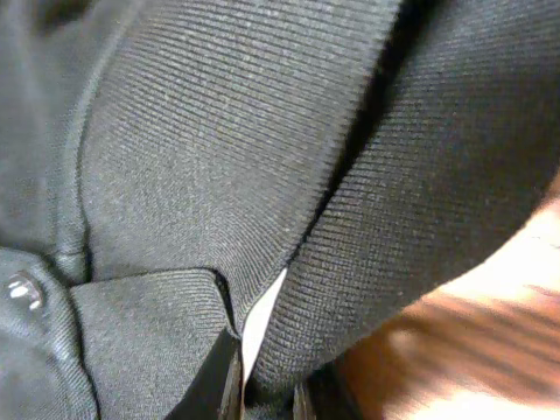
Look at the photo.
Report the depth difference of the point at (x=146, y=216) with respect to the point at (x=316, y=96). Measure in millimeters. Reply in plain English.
From the camera, the point at (x=146, y=216) is more distant than the point at (x=316, y=96) by 31 mm.
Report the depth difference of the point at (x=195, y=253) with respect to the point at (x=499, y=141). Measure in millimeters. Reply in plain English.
From the camera, the point at (x=195, y=253) is more distant than the point at (x=499, y=141) by 36 mm.
